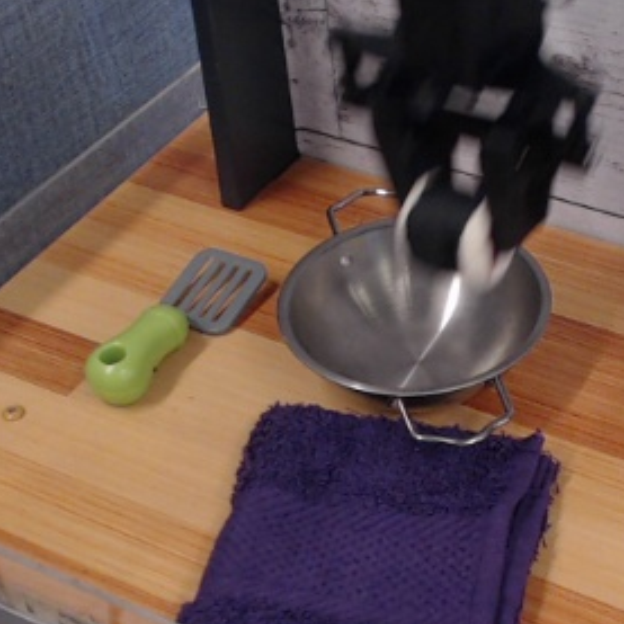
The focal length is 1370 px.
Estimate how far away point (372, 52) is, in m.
0.457
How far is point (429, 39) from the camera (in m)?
0.433
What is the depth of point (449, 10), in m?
0.420
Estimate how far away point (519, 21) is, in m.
0.445
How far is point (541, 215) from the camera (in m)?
0.482
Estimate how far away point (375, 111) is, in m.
0.463
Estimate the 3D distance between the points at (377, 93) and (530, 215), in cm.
6.7
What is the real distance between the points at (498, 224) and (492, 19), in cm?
6.8
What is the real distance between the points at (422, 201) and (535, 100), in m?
0.076
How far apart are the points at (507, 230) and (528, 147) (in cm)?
3.1
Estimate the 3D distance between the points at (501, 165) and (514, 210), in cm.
1.8
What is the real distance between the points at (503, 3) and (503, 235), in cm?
7.6
